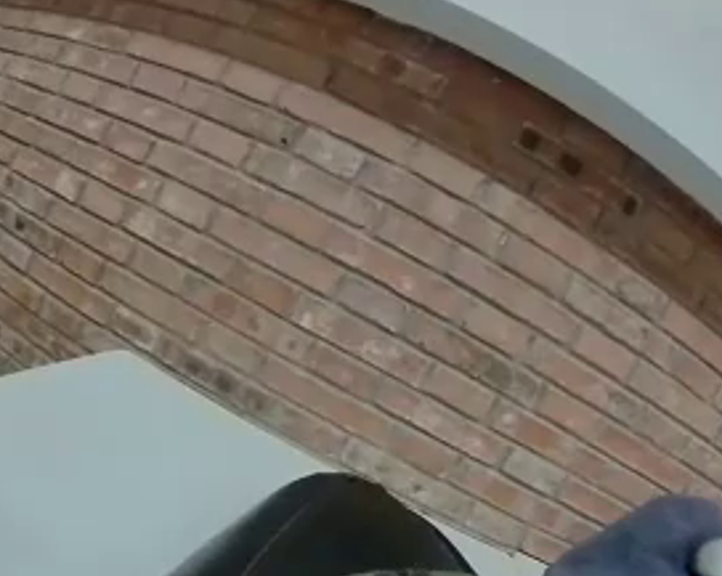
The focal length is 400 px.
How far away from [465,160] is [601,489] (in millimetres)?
612

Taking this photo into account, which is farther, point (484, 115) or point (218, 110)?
point (218, 110)

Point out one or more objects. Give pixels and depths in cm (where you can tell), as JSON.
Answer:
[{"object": "backpack", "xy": [277, 540]}, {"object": "cloth", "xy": [635, 561], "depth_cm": 13.3}]

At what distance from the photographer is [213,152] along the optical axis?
68.3 cm

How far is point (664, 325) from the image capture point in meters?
0.576

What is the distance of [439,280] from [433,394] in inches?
7.20

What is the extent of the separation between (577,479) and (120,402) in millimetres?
753

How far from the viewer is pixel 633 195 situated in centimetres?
59.2

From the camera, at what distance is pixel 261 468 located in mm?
544

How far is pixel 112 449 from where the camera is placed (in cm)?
42.5

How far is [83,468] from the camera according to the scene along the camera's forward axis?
370 millimetres

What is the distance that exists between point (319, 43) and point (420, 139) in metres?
0.247

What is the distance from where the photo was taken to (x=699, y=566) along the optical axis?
0.117m

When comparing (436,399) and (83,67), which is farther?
(83,67)

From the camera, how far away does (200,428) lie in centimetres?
56.5

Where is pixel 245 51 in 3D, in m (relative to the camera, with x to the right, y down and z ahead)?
(-0.204, -0.424, 0.687)

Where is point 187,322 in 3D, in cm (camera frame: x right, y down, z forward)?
(-30.2, 5.2, 67.5)

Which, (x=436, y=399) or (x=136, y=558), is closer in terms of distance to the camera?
(x=136, y=558)
